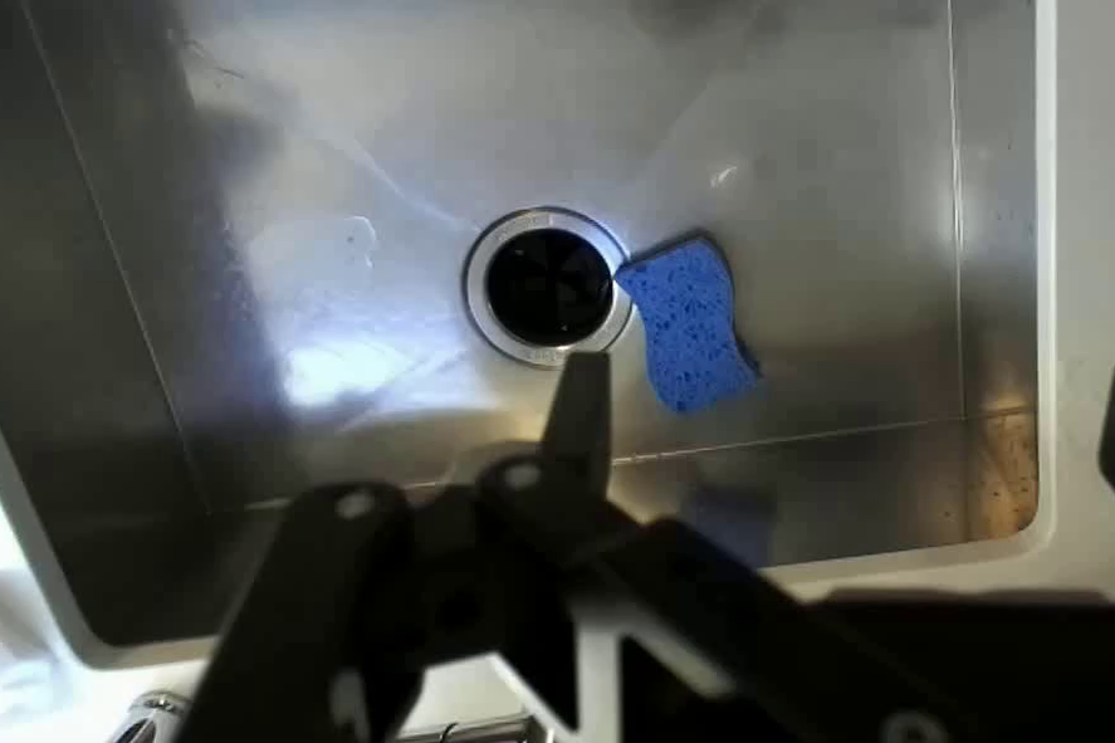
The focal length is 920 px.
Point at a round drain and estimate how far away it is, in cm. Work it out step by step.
Pixel: (551, 307)
Endpoints: (538, 210), (554, 367)
Apparent size = √((554 − 538)² + (367 − 210)²) = 158 px
Physical size ≈ 11.4 cm
Depth = focal length × physical size ÷ apparent size = 920 × 11.4 ÷ 158 = 66.4 cm
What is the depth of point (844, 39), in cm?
58.6
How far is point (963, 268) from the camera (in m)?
0.63
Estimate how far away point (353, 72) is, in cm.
58.5
